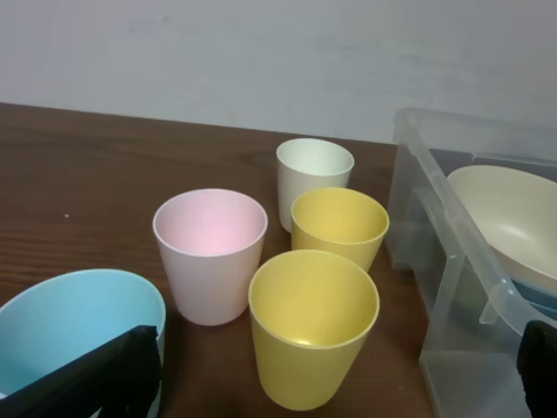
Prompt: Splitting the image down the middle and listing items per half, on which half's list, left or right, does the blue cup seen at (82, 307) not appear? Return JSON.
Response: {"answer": "right"}

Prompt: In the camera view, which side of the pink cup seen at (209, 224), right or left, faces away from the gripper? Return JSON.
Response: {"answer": "left"}

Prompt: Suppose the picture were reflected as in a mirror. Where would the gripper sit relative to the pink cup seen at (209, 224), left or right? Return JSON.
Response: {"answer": "left"}

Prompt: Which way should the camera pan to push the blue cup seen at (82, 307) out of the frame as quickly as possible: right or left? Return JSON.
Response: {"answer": "right"}

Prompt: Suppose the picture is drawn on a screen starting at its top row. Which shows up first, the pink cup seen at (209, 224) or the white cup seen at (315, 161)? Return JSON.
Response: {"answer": "the white cup"}

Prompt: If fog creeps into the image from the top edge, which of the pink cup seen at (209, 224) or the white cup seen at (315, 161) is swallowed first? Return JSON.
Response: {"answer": "the white cup"}

